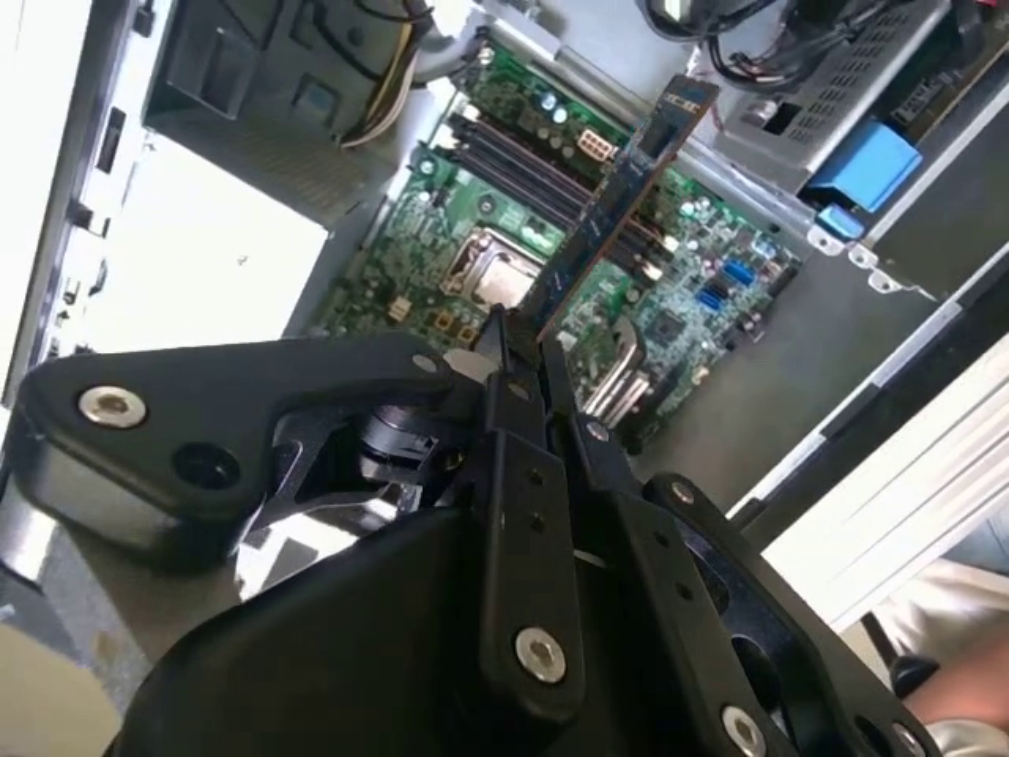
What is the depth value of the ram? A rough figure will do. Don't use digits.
six inches
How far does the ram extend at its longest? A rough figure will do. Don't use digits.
three inches
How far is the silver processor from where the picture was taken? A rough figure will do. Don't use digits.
sixteen inches
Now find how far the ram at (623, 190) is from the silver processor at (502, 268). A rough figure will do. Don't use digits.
ten inches
